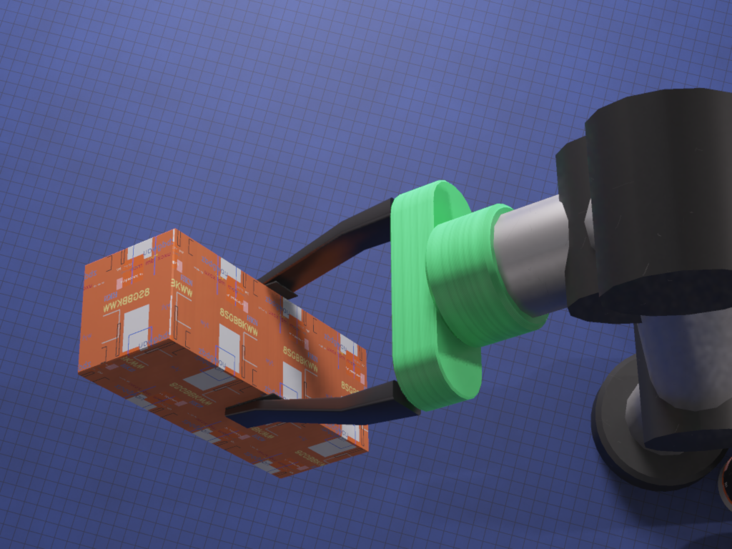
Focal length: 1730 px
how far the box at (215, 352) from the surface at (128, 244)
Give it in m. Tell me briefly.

Estimated: 0.38 meters.

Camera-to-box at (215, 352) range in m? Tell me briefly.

Maybe 0.99 meters.

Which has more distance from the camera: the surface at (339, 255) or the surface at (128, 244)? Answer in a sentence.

The farther one is the surface at (128, 244).

